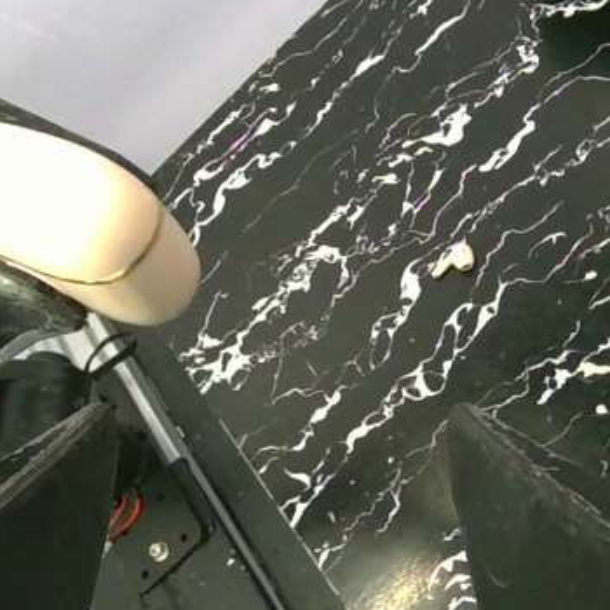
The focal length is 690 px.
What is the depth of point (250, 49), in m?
0.704
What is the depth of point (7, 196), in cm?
12.2
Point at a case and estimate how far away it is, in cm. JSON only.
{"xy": [51, 216], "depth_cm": 11.9}
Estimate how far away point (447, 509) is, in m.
0.420
